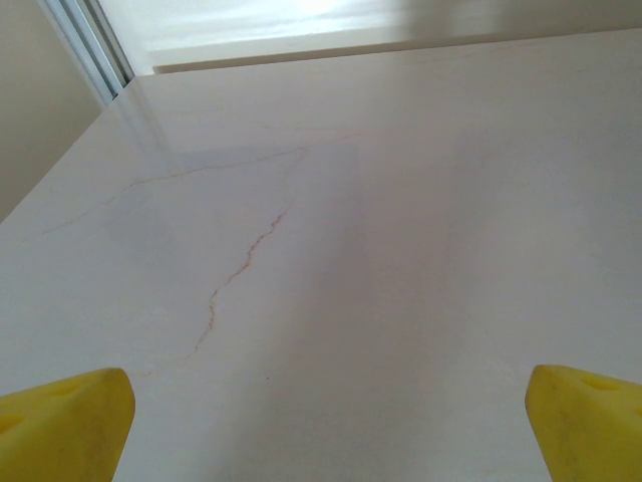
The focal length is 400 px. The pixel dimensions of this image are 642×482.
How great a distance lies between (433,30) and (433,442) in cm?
38.5

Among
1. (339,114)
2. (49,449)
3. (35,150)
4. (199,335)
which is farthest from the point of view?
(35,150)

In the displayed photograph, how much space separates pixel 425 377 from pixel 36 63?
1.440 ft

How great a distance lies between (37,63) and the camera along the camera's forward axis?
373 millimetres

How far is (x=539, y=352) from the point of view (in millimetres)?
167

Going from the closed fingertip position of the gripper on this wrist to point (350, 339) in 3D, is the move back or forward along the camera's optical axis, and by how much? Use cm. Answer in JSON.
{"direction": "forward", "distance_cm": 9.1}

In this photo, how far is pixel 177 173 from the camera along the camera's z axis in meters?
0.299

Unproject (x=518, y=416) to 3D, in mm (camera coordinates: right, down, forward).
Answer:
(76, 69, 152)

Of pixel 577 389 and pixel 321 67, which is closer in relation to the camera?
pixel 577 389

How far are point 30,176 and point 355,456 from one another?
0.382 meters

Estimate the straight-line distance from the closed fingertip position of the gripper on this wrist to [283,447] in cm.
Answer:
8.1

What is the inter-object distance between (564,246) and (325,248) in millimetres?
126

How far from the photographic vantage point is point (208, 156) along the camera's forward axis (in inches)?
12.18

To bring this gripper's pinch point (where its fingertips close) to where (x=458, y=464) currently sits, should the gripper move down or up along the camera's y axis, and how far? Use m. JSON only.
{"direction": "down", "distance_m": 0.048}

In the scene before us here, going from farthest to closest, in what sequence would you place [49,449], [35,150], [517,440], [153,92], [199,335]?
[153,92] > [35,150] > [199,335] > [517,440] > [49,449]

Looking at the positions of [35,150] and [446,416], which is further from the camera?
[35,150]

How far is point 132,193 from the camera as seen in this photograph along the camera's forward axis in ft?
0.949

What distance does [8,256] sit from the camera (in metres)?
0.260

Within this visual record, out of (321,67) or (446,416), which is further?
(321,67)

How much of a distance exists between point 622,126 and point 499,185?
0.349ft

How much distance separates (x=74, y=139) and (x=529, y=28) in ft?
1.552

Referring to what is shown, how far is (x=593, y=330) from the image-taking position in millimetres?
171

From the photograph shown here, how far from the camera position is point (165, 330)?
202mm

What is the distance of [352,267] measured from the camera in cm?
21.3

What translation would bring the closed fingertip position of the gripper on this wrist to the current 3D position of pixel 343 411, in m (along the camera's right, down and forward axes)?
(0.007, 0.036, 0.069)

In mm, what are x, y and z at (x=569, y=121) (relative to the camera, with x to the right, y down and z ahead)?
(175, -83, 276)

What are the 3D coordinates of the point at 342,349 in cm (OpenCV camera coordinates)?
(0.9, 5.1, 18.1)
